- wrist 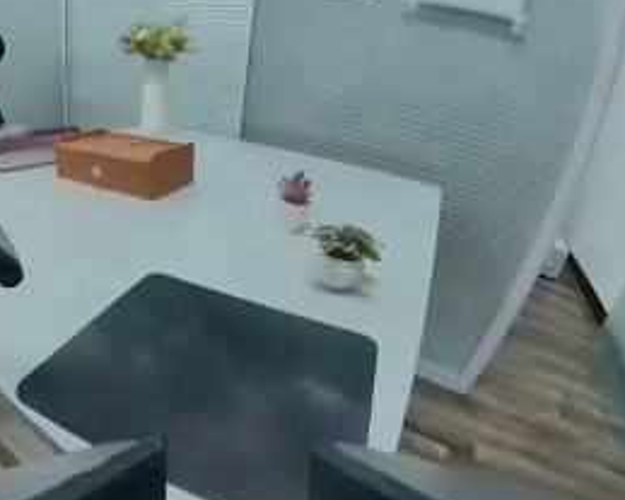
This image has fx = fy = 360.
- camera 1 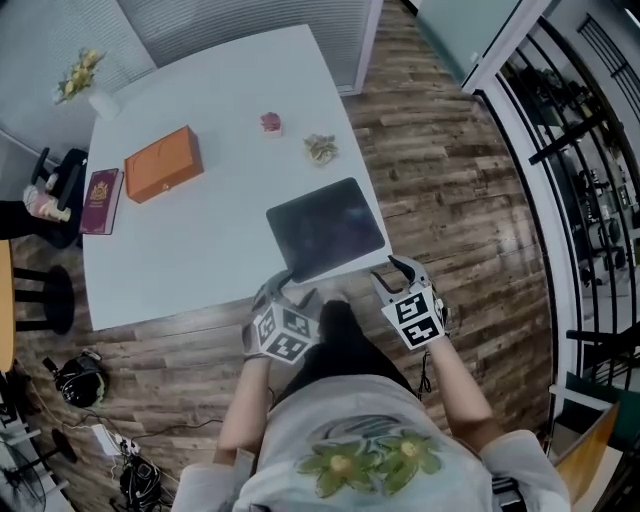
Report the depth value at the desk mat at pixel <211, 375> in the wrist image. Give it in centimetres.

about 27.7 cm

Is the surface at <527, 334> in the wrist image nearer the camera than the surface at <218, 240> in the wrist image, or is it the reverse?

the surface at <218, 240> in the wrist image

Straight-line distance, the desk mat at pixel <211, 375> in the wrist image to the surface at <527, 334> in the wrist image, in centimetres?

about 205.0 cm

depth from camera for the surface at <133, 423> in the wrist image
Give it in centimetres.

about 21.8 cm

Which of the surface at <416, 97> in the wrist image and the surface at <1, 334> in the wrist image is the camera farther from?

the surface at <416, 97> in the wrist image

